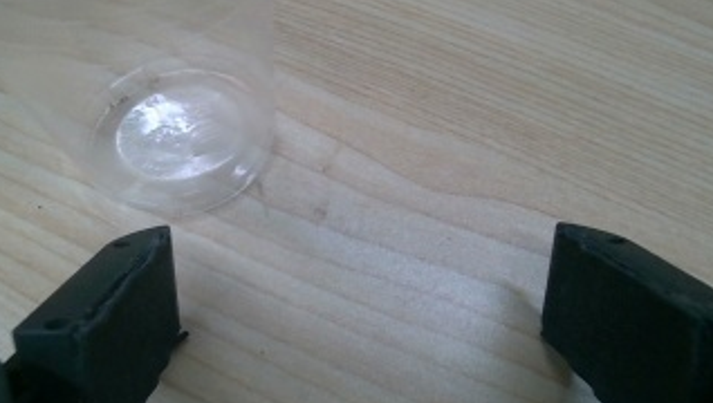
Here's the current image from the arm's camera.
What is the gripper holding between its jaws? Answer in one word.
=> Nothing
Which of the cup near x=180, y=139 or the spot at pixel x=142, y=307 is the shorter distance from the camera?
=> the spot at pixel x=142, y=307
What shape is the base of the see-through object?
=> Its base is round.
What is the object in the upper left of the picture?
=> It is a clear plastic container that looks like a cup.
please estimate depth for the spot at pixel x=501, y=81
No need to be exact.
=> approximately 14 centimeters
